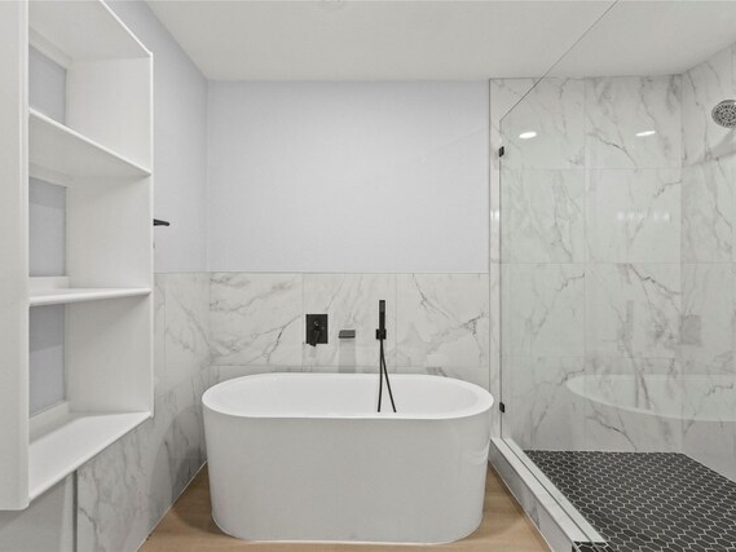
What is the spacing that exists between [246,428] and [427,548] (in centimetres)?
90

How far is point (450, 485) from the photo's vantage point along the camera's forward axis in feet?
5.96

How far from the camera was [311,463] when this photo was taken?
1.78 meters

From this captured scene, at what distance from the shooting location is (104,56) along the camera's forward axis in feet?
4.40

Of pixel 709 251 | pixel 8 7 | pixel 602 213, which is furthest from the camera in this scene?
pixel 602 213

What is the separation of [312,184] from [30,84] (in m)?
1.58

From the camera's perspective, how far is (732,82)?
1195 millimetres

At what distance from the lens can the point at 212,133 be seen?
8.76 ft

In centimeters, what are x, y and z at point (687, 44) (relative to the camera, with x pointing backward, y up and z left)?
(-129, 68, -93)

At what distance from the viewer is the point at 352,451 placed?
178 cm

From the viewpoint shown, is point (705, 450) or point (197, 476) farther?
point (197, 476)

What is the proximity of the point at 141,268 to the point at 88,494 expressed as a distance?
0.83m

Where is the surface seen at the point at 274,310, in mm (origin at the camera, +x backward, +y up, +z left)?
(-2665, -215, 578)

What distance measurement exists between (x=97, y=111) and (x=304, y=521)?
1.71 m

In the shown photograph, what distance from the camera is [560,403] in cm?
195

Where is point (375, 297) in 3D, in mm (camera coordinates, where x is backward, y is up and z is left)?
(-2671, -135, -46)

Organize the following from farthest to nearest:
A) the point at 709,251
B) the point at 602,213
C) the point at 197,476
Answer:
the point at 197,476 > the point at 602,213 > the point at 709,251

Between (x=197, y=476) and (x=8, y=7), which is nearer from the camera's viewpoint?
(x=8, y=7)

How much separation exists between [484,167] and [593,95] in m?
0.95

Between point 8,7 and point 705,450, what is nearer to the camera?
point 8,7

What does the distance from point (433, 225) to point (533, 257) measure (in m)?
0.65

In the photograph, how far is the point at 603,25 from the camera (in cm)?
176

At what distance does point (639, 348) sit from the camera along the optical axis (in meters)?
1.45
